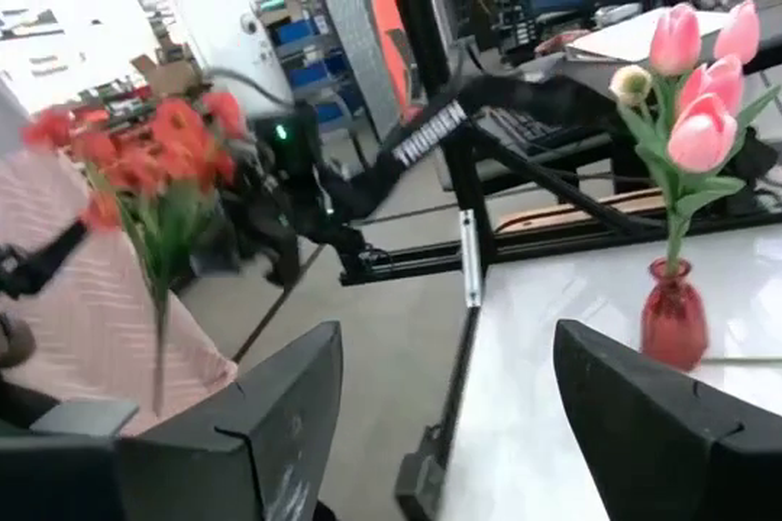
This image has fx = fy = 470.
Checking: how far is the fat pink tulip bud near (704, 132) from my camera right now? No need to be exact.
~287 millimeters.
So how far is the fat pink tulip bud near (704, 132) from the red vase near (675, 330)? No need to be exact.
~228 millimeters.
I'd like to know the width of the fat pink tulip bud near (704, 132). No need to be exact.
~36 millimeters.
